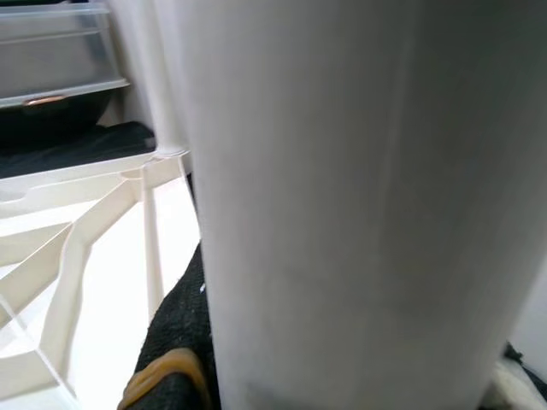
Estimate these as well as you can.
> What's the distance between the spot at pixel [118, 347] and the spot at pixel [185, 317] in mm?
About 188 mm
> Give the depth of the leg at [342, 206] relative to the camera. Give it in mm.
About 49 mm
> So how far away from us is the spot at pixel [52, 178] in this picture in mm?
About 427 mm
